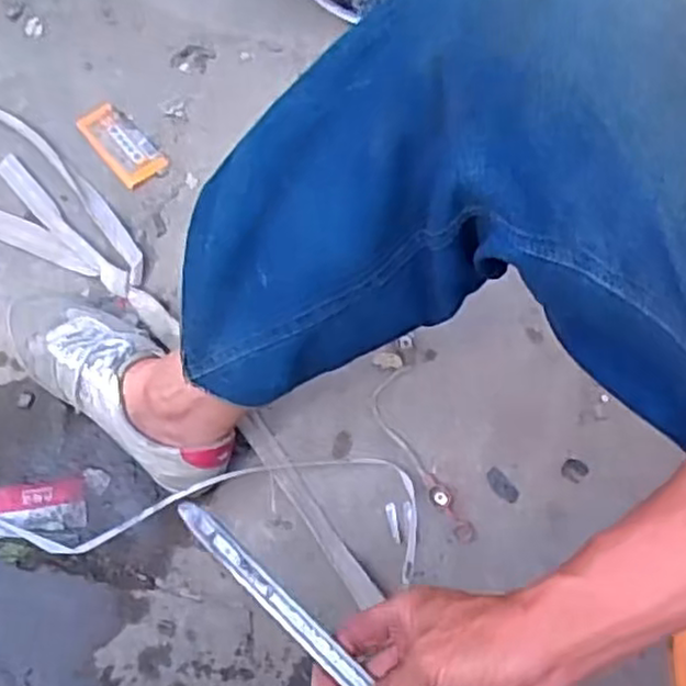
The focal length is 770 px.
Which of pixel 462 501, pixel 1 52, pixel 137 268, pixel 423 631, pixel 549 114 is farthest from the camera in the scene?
pixel 1 52

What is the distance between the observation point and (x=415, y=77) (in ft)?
1.330

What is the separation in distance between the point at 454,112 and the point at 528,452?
0.429 meters

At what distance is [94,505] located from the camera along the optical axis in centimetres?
71.6

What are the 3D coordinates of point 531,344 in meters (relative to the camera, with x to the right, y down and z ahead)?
(0.185, 0.003, 0.779)

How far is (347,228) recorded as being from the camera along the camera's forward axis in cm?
46.7

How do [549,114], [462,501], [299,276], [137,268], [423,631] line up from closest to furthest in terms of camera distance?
[549,114] → [423,631] → [299,276] → [462,501] → [137,268]

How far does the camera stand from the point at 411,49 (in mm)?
407

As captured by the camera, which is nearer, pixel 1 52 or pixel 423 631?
pixel 423 631

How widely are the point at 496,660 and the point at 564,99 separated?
28.5cm

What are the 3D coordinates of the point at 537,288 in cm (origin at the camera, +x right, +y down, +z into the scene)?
(10.8, -3.0, 44.5)

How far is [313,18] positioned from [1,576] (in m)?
0.689

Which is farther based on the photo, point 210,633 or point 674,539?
point 210,633

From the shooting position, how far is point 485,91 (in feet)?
1.254

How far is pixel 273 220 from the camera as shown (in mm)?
506

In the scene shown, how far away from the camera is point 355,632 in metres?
0.474

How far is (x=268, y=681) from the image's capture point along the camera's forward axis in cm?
64.9

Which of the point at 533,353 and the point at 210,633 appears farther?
the point at 533,353

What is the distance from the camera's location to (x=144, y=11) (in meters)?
0.921

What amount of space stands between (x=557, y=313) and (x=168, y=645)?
0.448 metres

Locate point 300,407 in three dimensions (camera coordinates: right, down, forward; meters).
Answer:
(-0.042, 0.063, 0.744)

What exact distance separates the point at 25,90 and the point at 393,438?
0.574m

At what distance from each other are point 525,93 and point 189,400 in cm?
37.7
